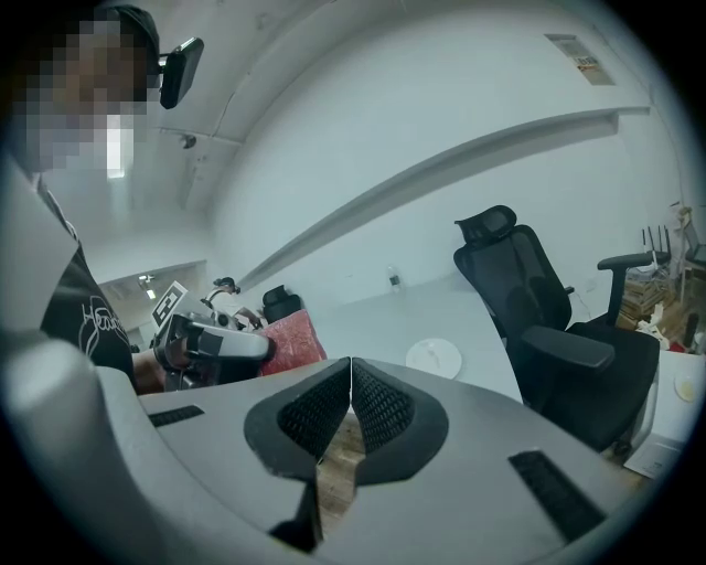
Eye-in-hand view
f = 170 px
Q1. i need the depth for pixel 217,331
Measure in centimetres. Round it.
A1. 13 centimetres

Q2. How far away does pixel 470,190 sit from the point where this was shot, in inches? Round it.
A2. 33 inches

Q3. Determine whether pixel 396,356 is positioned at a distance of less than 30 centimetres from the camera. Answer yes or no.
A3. no

